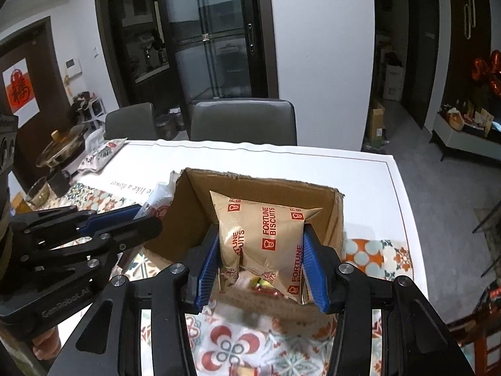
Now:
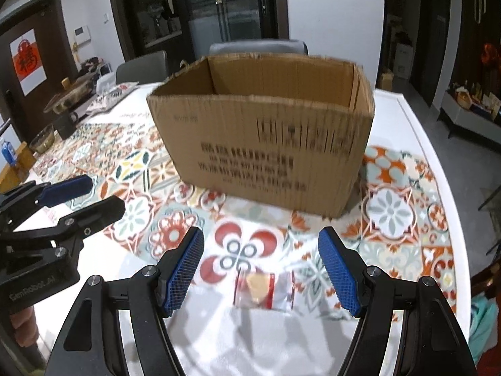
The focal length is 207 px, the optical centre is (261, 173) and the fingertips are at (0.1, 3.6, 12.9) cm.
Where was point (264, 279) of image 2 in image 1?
[250, 371]
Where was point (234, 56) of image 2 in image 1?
[212, 171]
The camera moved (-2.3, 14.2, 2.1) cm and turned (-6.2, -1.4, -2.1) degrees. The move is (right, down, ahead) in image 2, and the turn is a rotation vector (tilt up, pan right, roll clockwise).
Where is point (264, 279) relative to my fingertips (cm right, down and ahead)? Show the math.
Same point in image 1: (250, 371)
Lens distortion: too large to triangulate
Estimated depth ≈ 19.1 cm
Right of the camera ≈ 0.4 cm
Down from the camera ≈ 10.8 cm
From the fingertips = (right, down, depth) - fingertips = (0.4, 10.8, 19.1) - (0.1, 3.6, 12.9) = (0.3, 7.2, 6.2) cm
Between the fingers? no
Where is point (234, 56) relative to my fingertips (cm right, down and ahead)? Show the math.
Same point in image 1: (212, 171)
Lens distortion: too large to triangulate
Estimated depth ≈ 27.3 cm
Right of the camera ≈ -3.9 cm
Down from the camera ≈ -17.5 cm
From the fingertips = (right, down, depth) - fingertips = (-3.9, -17.5, 27.3) - (0.1, 3.6, 12.9) = (-4.0, -21.1, 14.4) cm
Between the fingers? no
